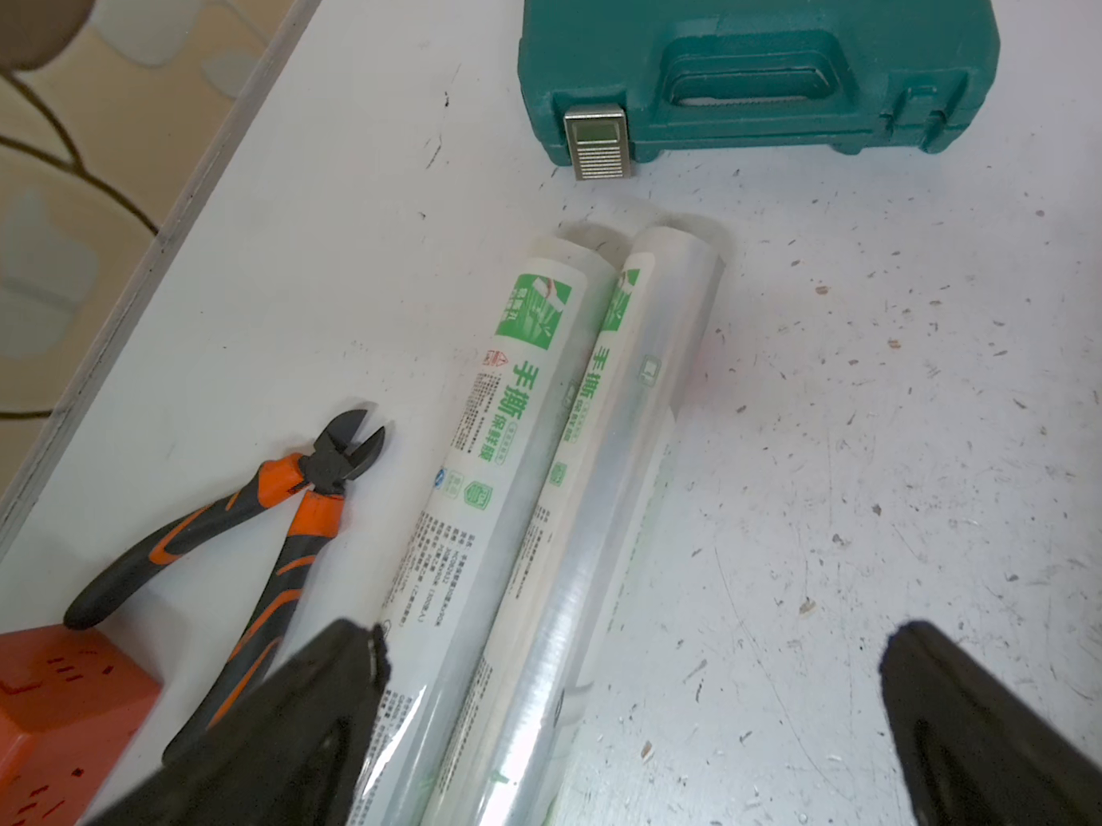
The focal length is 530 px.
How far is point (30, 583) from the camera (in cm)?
27.1
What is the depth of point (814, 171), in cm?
31.2
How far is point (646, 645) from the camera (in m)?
0.249
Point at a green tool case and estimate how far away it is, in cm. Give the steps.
Pixel: (748, 5)
Endpoints: (523, 16), (993, 16)
Size in the image = 993 − 523 = 470 px
Actual size ≈ 23.8 cm
Distance = focal length × actual size ÷ size in the image = 530 × 23.8 ÷ 470 = 26.8 cm
